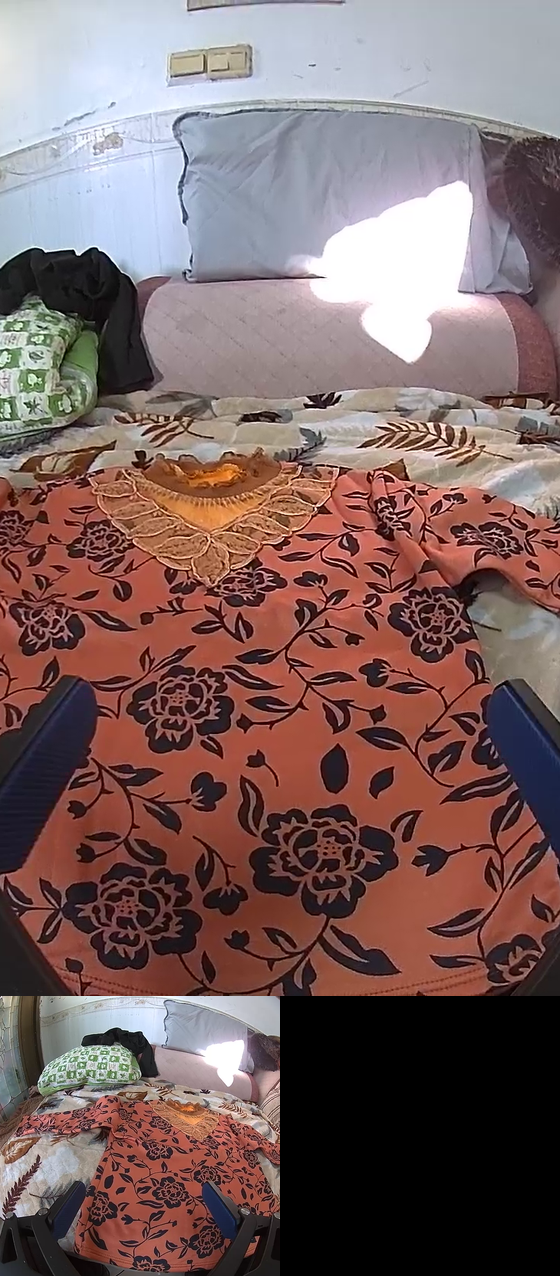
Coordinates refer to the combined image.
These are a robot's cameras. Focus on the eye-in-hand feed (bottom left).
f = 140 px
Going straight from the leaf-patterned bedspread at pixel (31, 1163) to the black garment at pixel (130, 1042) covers 69 cm.
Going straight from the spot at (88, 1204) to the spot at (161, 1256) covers 17 cm.
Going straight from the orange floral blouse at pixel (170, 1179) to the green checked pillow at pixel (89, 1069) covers 53 cm.
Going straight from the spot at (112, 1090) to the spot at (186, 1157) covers 43 cm.
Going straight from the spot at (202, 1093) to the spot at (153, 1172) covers 56 cm.
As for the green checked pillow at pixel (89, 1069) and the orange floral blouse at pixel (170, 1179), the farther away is the green checked pillow.
